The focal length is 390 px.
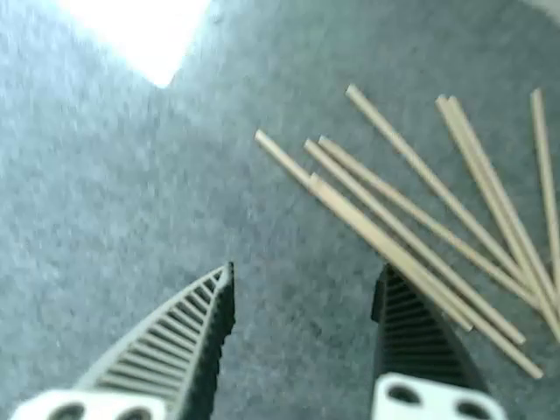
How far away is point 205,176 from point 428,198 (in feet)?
0.52

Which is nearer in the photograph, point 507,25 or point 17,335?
point 17,335

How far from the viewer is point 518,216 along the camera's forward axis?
290 millimetres

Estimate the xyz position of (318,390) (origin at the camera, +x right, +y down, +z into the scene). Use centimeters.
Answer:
(2.4, 10.9, 24.1)

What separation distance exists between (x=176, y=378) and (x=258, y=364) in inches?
6.65

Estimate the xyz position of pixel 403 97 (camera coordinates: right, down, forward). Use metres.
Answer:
(0.097, -0.089, 0.309)

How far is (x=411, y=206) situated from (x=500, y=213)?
69mm

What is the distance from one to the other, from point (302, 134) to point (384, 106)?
0.07 metres

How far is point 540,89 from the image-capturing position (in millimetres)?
328

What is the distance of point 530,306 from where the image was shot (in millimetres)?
270

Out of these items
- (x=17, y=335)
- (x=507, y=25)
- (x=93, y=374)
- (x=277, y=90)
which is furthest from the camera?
(x=507, y=25)

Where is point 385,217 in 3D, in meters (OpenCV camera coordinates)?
(0.074, 0.004, 0.274)

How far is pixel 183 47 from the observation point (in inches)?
11.80

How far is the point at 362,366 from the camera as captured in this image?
0.25m

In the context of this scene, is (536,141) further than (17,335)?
Yes

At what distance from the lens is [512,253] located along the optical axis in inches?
11.10

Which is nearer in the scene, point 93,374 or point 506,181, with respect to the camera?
point 93,374

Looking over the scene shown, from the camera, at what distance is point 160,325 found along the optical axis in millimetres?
97

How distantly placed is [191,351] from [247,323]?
0.524 feet

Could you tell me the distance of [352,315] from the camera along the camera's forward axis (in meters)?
0.26

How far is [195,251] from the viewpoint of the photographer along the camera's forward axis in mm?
255

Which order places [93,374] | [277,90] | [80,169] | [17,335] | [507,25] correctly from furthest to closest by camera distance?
[507,25] → [277,90] → [80,169] → [17,335] → [93,374]

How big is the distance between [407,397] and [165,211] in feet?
0.70
